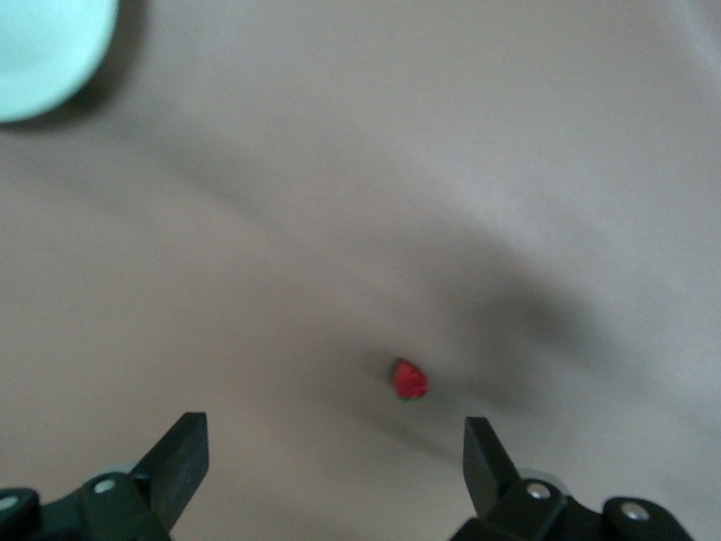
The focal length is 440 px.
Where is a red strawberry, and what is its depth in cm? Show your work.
Location: (409, 380)
Endpoints: (411, 363), (411, 398)
Span in the image = 398 - 363 = 35 px
Real span ≈ 3.1 cm
Depth = focal length × real span / span in the image = 440 × 3.1 / 35 = 39.0 cm
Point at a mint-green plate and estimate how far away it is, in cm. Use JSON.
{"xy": [53, 40], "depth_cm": 28.9}
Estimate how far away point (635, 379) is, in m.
0.439
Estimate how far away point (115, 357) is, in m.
0.377
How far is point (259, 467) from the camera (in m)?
0.429
